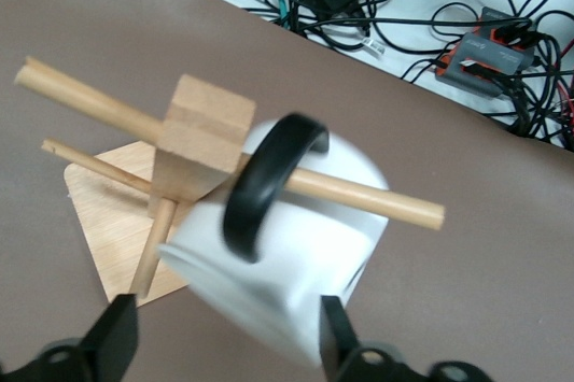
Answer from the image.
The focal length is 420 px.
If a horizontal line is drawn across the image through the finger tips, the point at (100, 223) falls above it.
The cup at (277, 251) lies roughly 35 mm from the fingertips.
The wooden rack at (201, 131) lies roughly 83 mm from the fingertips.
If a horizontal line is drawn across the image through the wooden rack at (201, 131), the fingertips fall below it.
